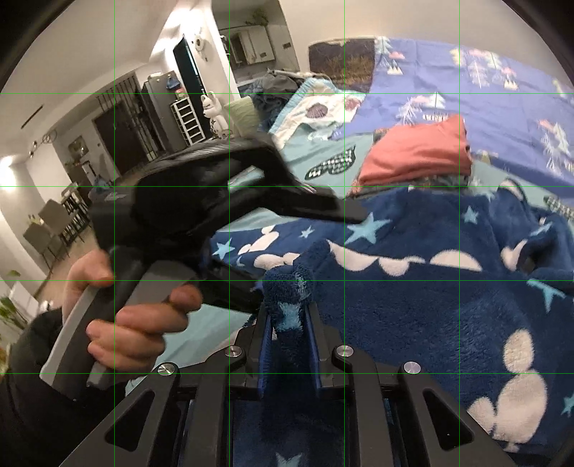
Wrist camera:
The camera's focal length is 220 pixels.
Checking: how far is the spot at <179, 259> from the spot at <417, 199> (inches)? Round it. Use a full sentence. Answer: The direct distance between the spot at <179, 259> and the spot at <417, 199> works out to 9 inches.
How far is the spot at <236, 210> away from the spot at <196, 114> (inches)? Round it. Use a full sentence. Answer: In the real scene, the spot at <236, 210> and the spot at <196, 114> are separated by 166 inches, point to point.
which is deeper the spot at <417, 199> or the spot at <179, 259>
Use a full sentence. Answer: In terms of distance to the camera, between the spot at <417, 199> and the spot at <179, 259> the larger belongs to the spot at <417, 199>.
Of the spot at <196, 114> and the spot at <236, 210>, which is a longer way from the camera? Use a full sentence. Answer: Ranking the spot at <196, 114> and the spot at <236, 210> by depth, the farther comes out as the spot at <196, 114>.
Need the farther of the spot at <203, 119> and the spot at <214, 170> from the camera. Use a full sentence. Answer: Comparing the spot at <214, 170> and the spot at <203, 119>, the more distant object is the spot at <203, 119>.
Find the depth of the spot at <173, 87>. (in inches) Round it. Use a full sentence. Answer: From the viewpoint of this photo, the spot at <173, 87> is 107 inches away.
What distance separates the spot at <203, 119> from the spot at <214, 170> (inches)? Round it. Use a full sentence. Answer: The direct distance between the spot at <203, 119> and the spot at <214, 170> works out to 165 inches.
